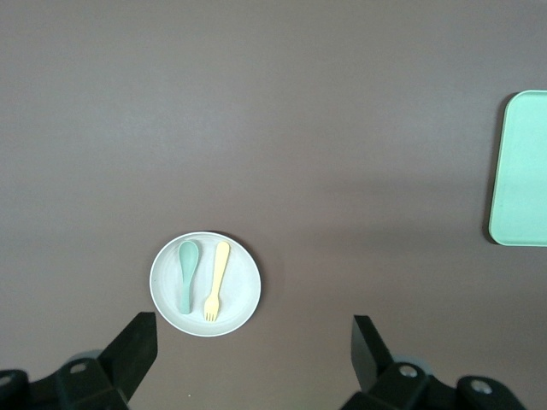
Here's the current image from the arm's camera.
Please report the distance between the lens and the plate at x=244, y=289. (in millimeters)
Approx. 606 millimeters.
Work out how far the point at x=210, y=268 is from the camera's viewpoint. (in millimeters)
Approx. 600 millimeters.
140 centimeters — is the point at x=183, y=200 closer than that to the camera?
Yes.
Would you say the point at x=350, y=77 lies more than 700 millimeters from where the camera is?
No.
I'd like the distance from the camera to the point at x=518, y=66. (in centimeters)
Approx. 54.7 centimeters.
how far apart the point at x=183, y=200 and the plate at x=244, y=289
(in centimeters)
Approx. 19.4 centimeters.
